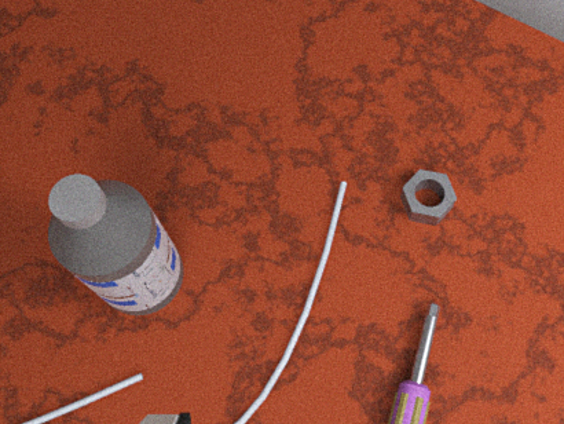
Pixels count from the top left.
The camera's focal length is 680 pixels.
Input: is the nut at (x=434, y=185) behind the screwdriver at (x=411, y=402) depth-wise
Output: Yes.
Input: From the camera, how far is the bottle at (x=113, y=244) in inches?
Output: 16.9in.
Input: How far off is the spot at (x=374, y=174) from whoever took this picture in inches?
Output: 22.6in.
